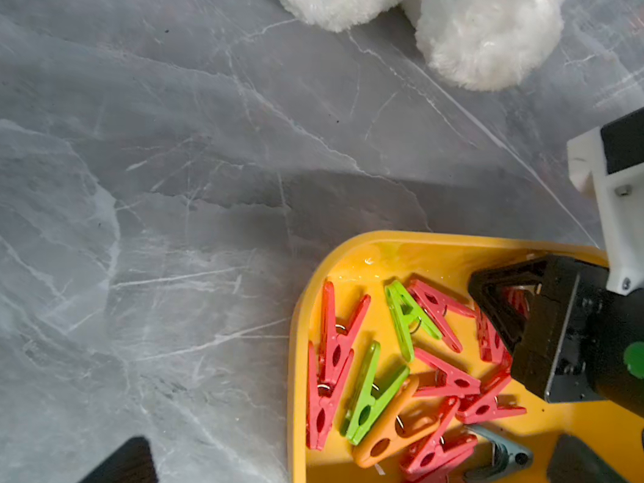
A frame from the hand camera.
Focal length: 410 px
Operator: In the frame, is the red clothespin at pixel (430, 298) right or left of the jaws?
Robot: right
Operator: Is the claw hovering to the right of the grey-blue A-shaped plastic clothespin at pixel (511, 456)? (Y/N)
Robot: N
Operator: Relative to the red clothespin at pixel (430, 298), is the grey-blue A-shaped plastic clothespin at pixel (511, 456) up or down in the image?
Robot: down
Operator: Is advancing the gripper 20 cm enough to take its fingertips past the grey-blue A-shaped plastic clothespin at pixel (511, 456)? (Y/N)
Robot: Y
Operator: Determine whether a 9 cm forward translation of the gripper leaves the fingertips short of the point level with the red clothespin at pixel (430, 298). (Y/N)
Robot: Y
